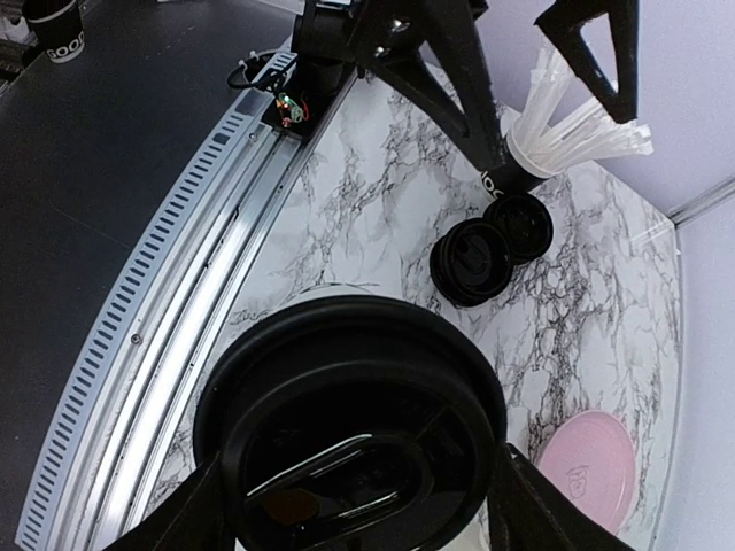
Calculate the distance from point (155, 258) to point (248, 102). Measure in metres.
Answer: It comes to 0.241m.
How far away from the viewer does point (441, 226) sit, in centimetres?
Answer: Approximately 48.4cm.
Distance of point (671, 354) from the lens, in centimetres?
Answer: 53.3cm from the camera.
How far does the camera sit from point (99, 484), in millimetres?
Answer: About 293mm from the camera.
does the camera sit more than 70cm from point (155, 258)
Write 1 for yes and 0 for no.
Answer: 0
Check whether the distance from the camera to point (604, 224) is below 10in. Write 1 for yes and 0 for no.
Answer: 0
